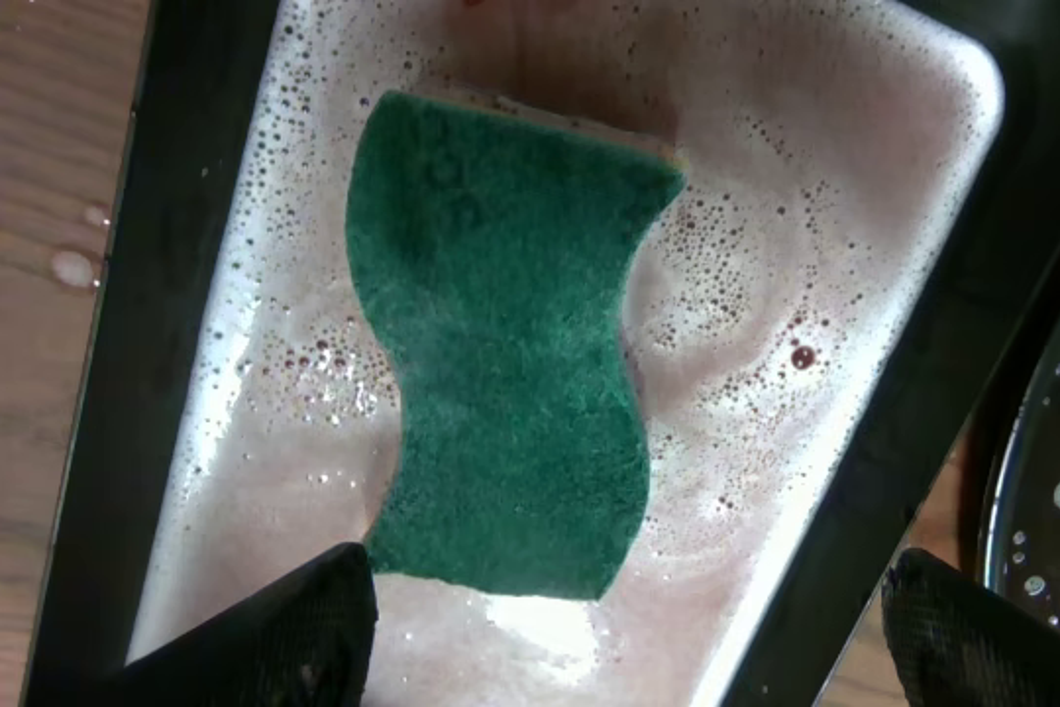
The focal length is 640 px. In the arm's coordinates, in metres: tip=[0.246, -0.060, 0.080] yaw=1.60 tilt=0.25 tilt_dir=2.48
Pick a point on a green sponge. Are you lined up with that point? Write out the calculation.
Green sponge: at (505, 207)
Where the gripper would land: (583, 424)
Error right in the picture ~ -0.018 m
Error up in the picture ~ 0.052 m
Picture right, in the arm's axes = (cos(yaw), sin(yaw)) = (cos(1.60), sin(1.60)) = (-0.029, 1.000)
Picture up, in the arm's axes = (-sin(yaw), cos(yaw)) = (-1.000, -0.029)
Move = error right * picture right + error up * picture up = -0.018 * (-0.029, 1.000) + 0.052 * (-1.000, -0.029) = (-0.051, -0.020) m
Goal = tip + move = (0.246, -0.060) + (-0.051, -0.020) = (0.195, -0.080) m
Length of the move = sqrt((-0.051)**2 + (-0.020)**2) = 0.055 m
Lined up (within 0.02 m)? 0.055 >= 0.02, so no
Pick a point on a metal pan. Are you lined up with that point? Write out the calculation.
Metal pan: at (837, 107)
Where the gripper would land: (583, 424)
Error right in the picture ~ 0.070 m
Error up in the picture ~ 0.077 m
Picture right, in the arm's axes = (cos(yaw), sin(yaw)) = (cos(1.60), sin(1.60)) = (-0.029, 1.000)
Picture up, in the arm's axes = (-sin(yaw), cos(yaw)) = (-1.000, -0.029)
Move = error right * picture right + error up * picture up = 0.070 * (-0.029, 1.000) + 0.077 * (-1.000, -0.029) = (-0.079, 0.068) m
Goal = tip + move = (0.246, -0.060) + (-0.079, 0.068) = (0.167, 0.008) m
Length of the move = sqrt((-0.079)**2 + 0.068**2) = 0.104 m
Lined up (within 0.02 m)? 0.104 >= 0.02, so no
